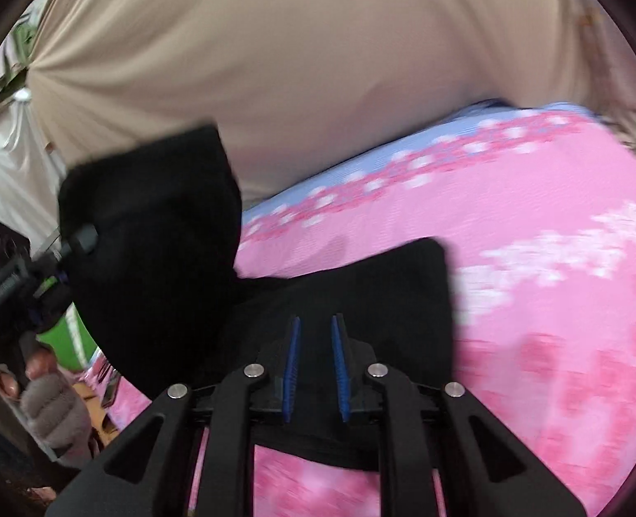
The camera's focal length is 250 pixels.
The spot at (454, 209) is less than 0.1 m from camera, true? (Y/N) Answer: N
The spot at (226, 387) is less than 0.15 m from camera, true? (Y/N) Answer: Y
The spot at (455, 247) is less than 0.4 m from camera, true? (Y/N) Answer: Y
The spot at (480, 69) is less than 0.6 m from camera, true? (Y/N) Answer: Y
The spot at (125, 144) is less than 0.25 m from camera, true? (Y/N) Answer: N
